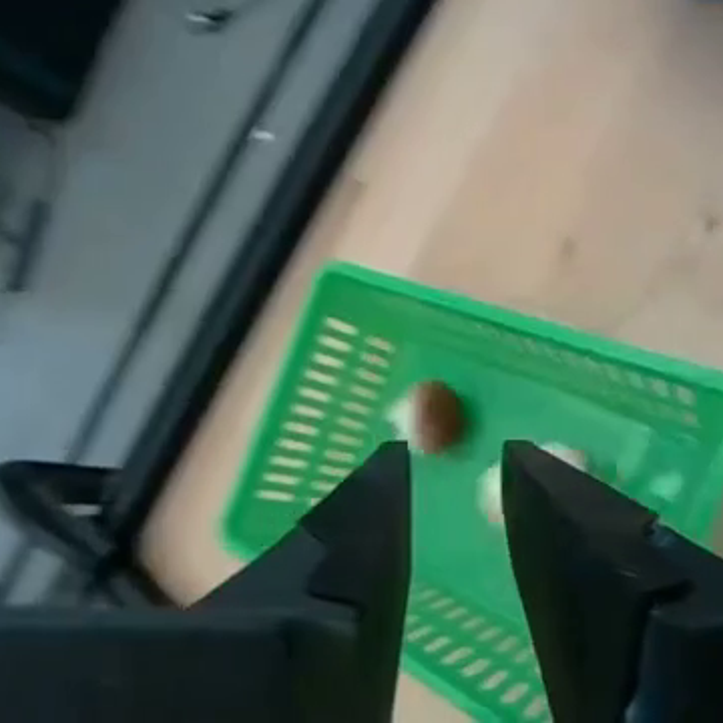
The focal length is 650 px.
How far off is the green basket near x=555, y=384 from the hand's fingertips?
Roughly 6 inches
